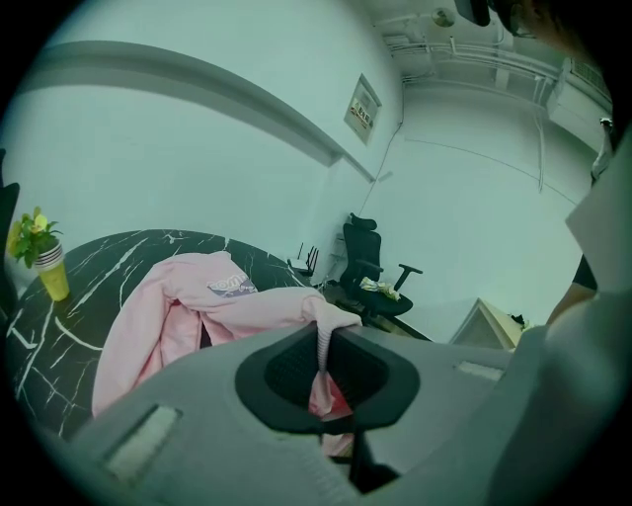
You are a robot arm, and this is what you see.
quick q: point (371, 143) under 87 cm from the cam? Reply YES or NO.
NO
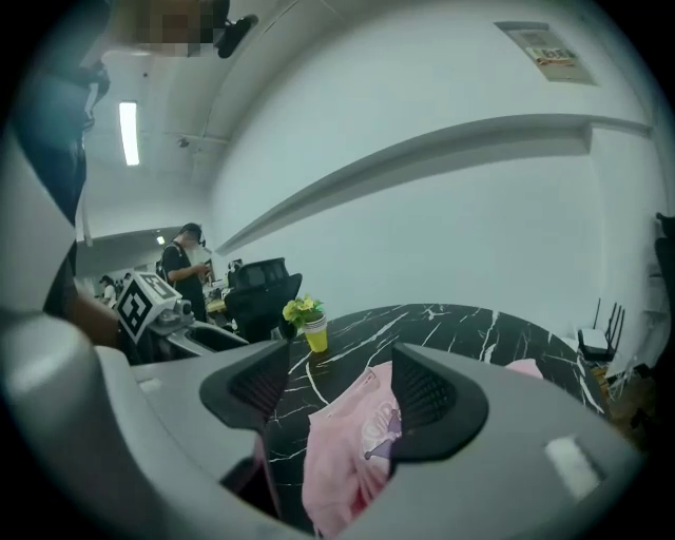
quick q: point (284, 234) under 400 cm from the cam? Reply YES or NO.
YES
